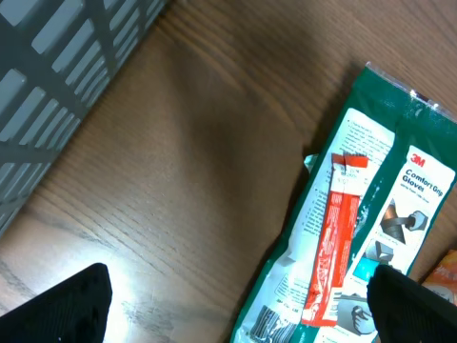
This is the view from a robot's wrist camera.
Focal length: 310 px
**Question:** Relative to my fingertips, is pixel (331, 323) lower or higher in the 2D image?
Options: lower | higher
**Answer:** lower

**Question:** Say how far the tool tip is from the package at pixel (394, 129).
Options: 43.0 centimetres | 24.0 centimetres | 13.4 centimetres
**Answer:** 24.0 centimetres

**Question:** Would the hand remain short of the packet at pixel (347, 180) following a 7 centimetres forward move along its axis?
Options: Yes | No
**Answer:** Yes

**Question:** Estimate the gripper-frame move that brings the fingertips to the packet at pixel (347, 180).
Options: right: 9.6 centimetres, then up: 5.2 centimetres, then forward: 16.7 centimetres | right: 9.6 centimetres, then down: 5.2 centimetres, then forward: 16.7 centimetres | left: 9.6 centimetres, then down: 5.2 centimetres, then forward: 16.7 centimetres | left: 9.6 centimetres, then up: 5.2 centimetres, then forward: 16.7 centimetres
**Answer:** right: 9.6 centimetres, then down: 5.2 centimetres, then forward: 16.7 centimetres

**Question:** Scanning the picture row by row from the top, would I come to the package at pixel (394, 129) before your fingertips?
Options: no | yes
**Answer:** yes

